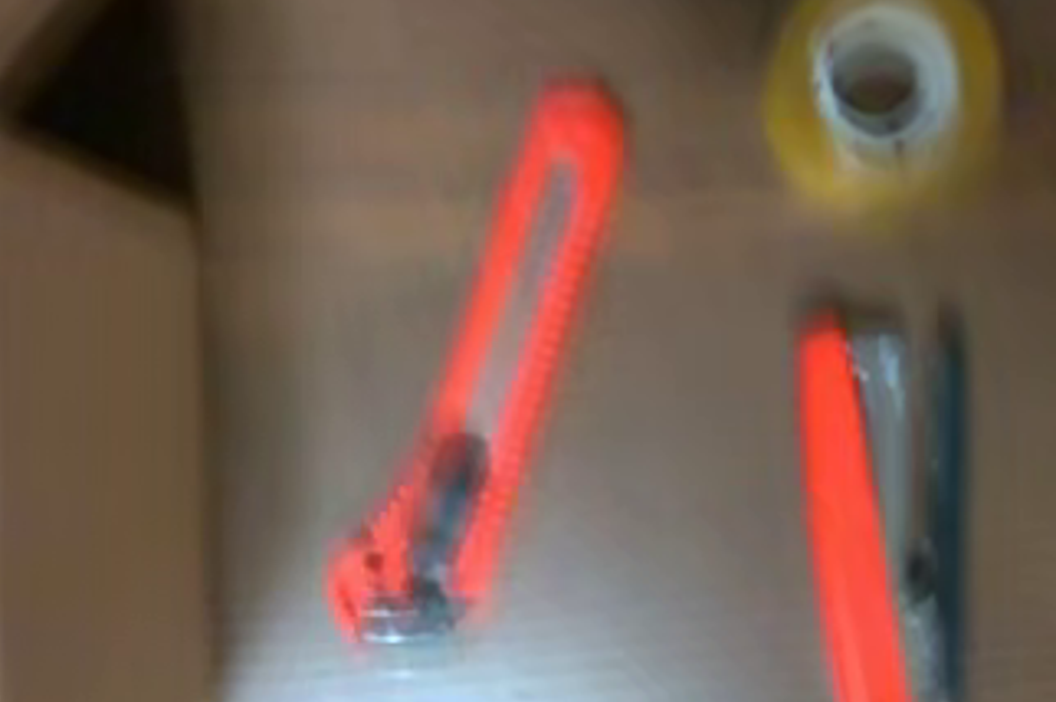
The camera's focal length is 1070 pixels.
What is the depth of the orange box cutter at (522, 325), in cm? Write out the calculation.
Physical size ≈ 15.0 cm
Edges: (381, 644), (619, 110)
Size in the image = √((619 - 381)² + (644 - 110)²) = 585 px
Distance from the camera = focal length × physical size / size in the image = 1070 × 15.0 / 585 = 27.4 cm
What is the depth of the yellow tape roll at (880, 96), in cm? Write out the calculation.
Physical size ≈ 5.5 cm
Edges: (765, 86), (998, 86)
Size in the image = 998 - 765 = 233 px
Distance from the camera = focal length × physical size / size in the image = 1070 × 5.5 / 233 = 25.3 cm
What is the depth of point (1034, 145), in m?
0.27
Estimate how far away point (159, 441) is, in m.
0.25
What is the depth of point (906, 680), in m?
0.27
